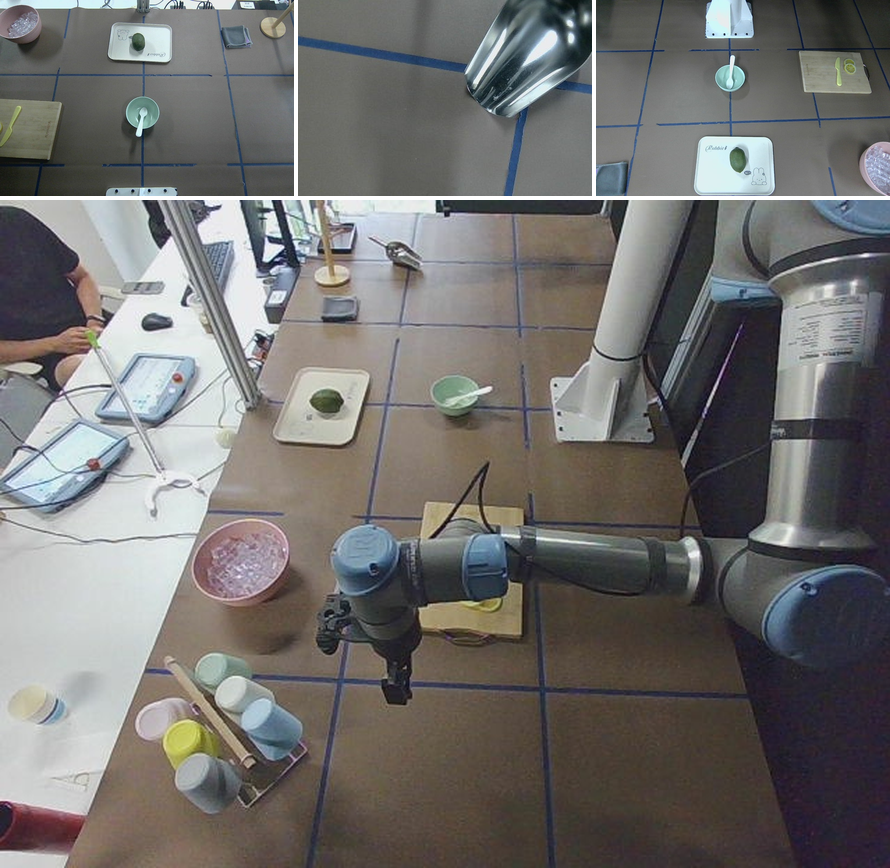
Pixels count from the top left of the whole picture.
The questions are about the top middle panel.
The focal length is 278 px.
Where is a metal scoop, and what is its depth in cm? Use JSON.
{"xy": [534, 47], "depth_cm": 29.1}
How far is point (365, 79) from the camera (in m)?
0.319
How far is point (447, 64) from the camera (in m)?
0.316
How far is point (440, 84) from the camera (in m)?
0.319
